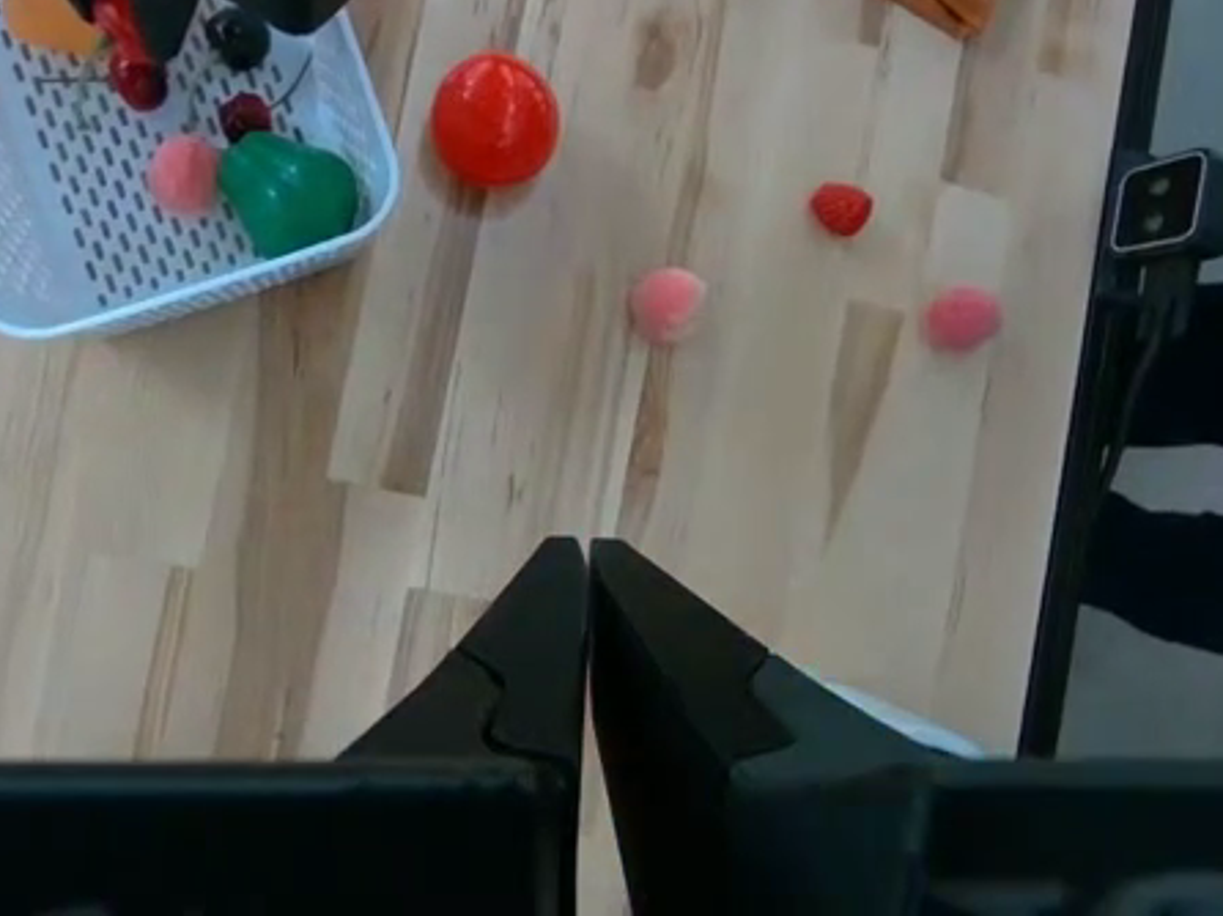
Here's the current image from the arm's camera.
If I drag the green toy pepper at [289, 187] straight away from the red ball at [497, 111], which way does it move in the image, right or left? Left
If this photo were rotated 90 degrees counterclockwise, would the red ball at [497, 111] end up above or below the green toy pepper at [289, 187]? Above
For someone facing the lens head-on, which arm, left or right, could reach the small pink ball at [187, 160] without crossing their body? Right
For a product photo, which of the red ball at [497, 111] or the small pink ball at [187, 160] would fit in the smaller light tent? The small pink ball
